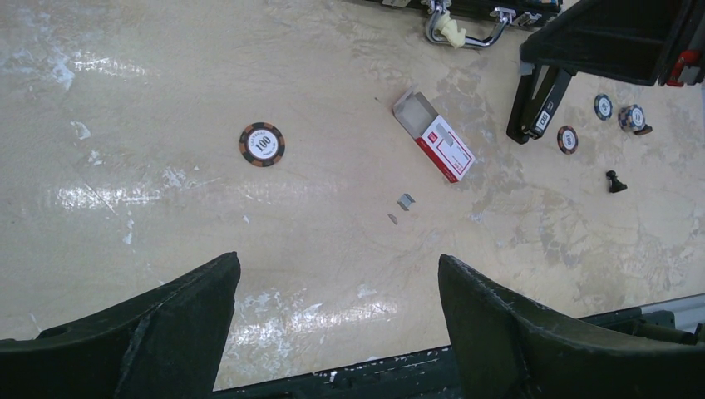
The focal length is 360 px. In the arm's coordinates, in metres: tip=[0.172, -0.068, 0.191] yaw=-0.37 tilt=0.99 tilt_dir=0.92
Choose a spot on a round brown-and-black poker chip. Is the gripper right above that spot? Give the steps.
Round brown-and-black poker chip: pixel (263, 145)
Where the gripper would land: (264, 246)
Gap right in the picture ≈ -0.005 m
Gap up in the picture ≈ 0.089 m
Picture right, in the arm's axes = (cos(yaw), sin(yaw)) = (cos(-0.37), sin(-0.37)) = (0.932, -0.362)
Picture up, in the arm's axes = (-sin(yaw), cos(yaw)) = (0.362, 0.932)
Move = gap right · picture right + gap up · picture up = -0.005 · (0.932, -0.362) + 0.089 · (0.362, 0.932) = (0.028, 0.085) m
Goal = tip + move = (0.172, -0.068) + (0.028, 0.085) = (0.200, 0.017) m
Length of the move = √(0.028² + 0.085²) = 0.089 m
Lined up (within 0.02 m)? 0.089 ≥ 0.02, so no
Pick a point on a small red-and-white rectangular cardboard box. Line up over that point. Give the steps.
Small red-and-white rectangular cardboard box: pixel (417, 115)
Where the gripper would land: (264, 246)
Gap right in the picture ≈ 0.157 m
Gap up in the picture ≈ 0.139 m
Picture right, in the arm's axes = (cos(yaw), sin(yaw)) = (cos(-0.37), sin(-0.37)) = (0.932, -0.362)
Picture up, in the arm's axes = (-sin(yaw), cos(yaw)) = (0.362, 0.932)
Move = gap right · picture right + gap up · picture up = 0.157 · (0.932, -0.362) + 0.139 · (0.362, 0.932) = (0.197, 0.073) m
Goal = tip + move = (0.172, -0.068) + (0.197, 0.073) = (0.369, 0.005) m
Length of the move = √(0.197² + 0.073²) = 0.210 m
Lined up before the move (within 0.02 m)? 0.210 ≥ 0.02, so no
